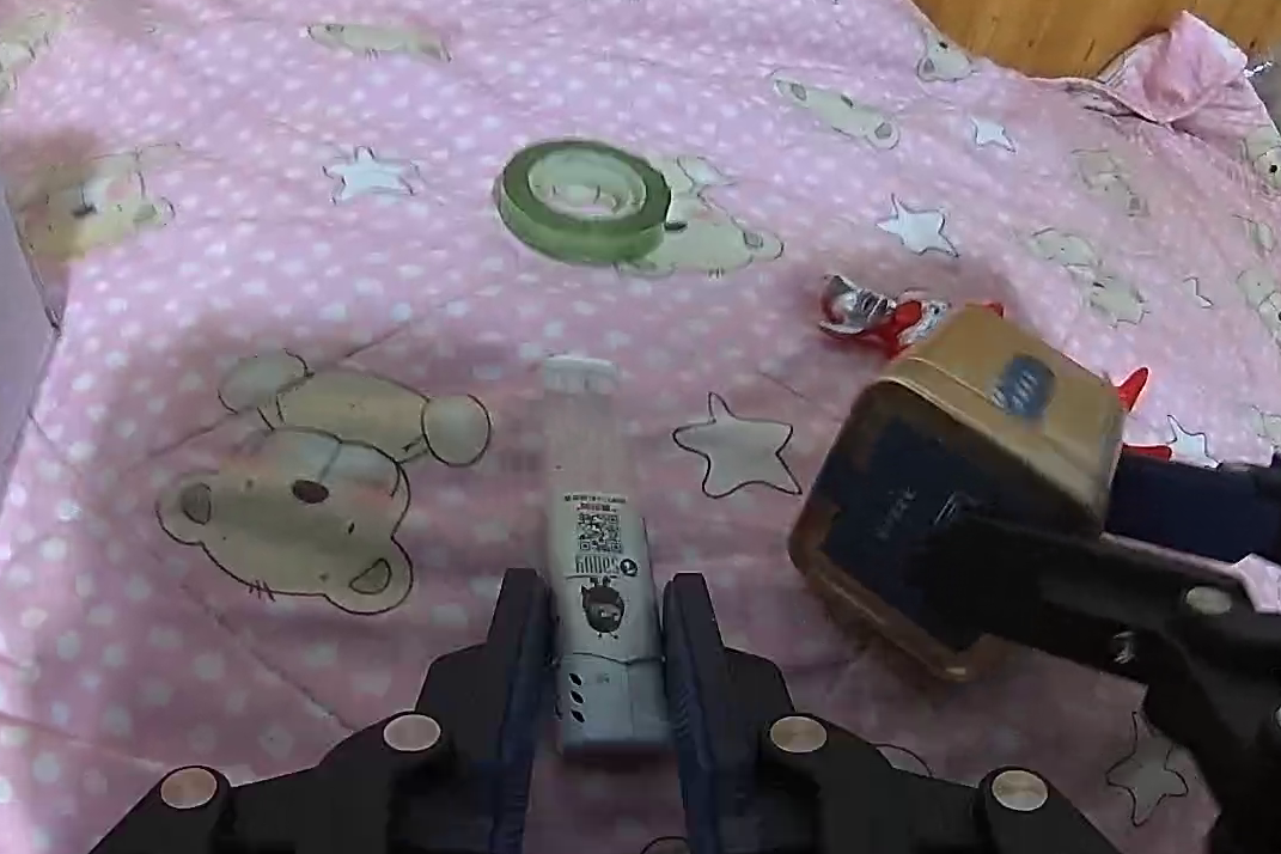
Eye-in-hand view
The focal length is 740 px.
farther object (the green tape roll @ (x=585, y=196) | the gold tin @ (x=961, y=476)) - The green tape roll.
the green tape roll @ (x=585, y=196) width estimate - 48mm.
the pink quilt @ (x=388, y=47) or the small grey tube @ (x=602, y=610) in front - The small grey tube.
